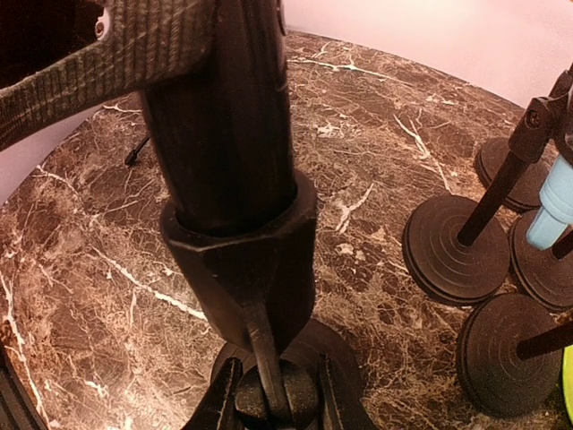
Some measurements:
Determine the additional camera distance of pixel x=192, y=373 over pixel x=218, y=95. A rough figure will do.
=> 18 cm.
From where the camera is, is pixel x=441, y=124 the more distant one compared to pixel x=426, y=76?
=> No.
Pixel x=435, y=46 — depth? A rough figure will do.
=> 42 cm.
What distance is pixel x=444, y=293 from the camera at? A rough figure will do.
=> 23 cm.
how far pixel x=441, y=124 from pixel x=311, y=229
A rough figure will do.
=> 36 cm.
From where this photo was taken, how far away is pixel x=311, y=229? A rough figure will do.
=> 7 cm.
